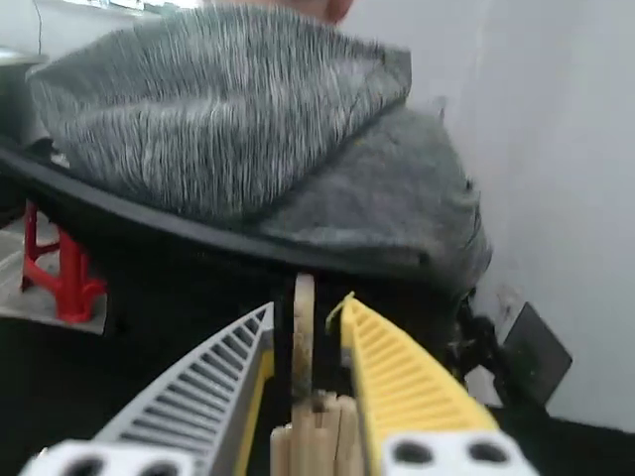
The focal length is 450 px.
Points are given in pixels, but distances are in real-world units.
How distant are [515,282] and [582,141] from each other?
50.2cm

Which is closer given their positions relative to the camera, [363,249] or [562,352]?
[363,249]

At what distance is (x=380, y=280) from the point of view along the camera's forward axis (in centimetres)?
35.9

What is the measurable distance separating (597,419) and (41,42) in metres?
2.42

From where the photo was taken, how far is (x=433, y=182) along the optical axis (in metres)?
0.46

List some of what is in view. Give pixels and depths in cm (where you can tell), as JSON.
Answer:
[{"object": "red stand", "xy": [60, 277], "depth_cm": 140.6}, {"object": "chopsticks", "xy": [303, 336]}]

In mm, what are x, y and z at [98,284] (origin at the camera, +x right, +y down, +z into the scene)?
(-675, 167, 1468)

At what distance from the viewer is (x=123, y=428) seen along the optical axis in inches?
3.12

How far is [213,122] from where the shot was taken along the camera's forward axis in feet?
1.24

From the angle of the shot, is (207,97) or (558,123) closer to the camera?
(207,97)

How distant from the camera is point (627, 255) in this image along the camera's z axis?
3.555 ft

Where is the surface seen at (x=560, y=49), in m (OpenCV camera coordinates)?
(0.822, -0.596, 1.465)

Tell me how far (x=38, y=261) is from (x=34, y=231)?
0.380ft

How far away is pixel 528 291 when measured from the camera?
4.814ft

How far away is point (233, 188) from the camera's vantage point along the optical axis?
394 mm

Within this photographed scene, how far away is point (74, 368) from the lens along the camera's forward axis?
391 millimetres

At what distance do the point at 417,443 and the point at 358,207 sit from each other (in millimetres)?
359

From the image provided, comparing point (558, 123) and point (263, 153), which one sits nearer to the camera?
point (263, 153)
